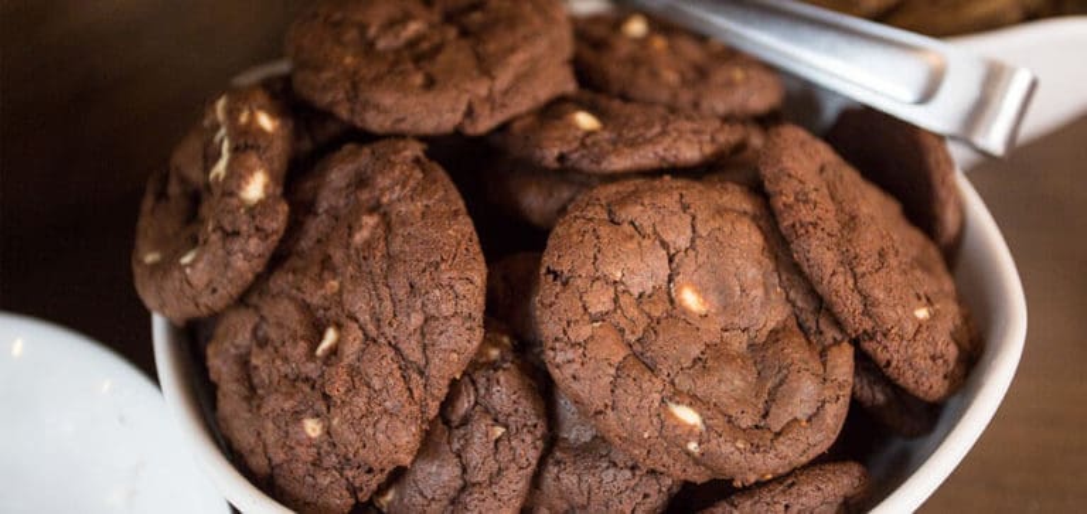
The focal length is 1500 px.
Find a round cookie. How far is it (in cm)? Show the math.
Position in the image: (685, 332)
Edge pixels: (572, 207), (801, 462)
Span in pixels = sqrt((801 - 572)**2 + (462 - 207)**2) = 343 px
Actual span ~ 7.3 cm
Distance = focal length * actual span / span in pixels = 1500 * 7.3 / 343 = 31.9 cm
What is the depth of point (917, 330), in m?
0.330
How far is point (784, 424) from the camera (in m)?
0.318
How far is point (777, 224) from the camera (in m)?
0.333
